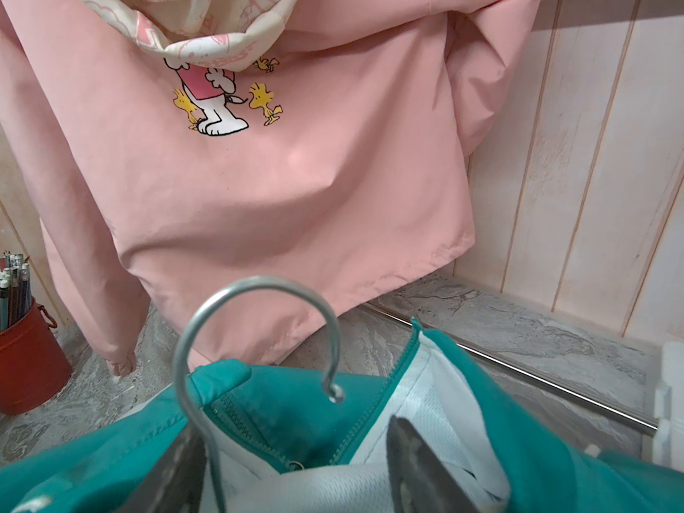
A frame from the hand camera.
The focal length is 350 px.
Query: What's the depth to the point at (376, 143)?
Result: 32.8 cm.
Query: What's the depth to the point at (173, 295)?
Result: 28.6 cm.
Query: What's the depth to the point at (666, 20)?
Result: 37.6 cm.
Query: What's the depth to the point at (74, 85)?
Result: 21.5 cm.
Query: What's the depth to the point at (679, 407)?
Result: 34.7 cm.
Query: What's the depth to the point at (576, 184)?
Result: 46.6 cm.
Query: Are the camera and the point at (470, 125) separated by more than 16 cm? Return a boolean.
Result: True
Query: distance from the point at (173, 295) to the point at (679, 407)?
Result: 45.3 cm.
